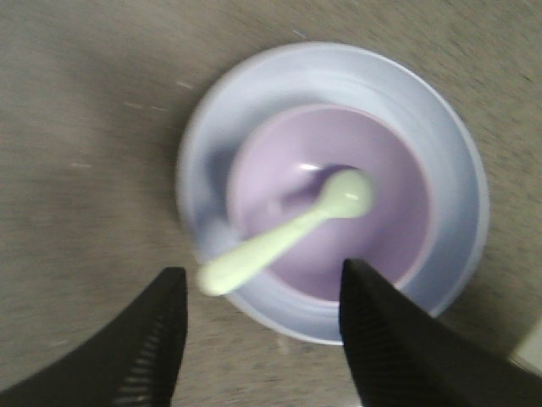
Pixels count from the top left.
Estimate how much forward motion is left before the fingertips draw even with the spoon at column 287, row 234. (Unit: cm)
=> 13.3 centimeters.
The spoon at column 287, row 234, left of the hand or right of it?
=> Right.
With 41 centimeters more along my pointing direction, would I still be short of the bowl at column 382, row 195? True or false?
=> False.
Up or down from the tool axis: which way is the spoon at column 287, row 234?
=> Down.
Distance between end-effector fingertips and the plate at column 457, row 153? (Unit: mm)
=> 243 millimeters.
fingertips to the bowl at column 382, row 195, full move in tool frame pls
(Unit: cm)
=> Right 9.0 centimeters, down 4.9 centimeters and forward 17.6 centimeters.
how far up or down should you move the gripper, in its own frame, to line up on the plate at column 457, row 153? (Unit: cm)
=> Down 2.3 centimeters.
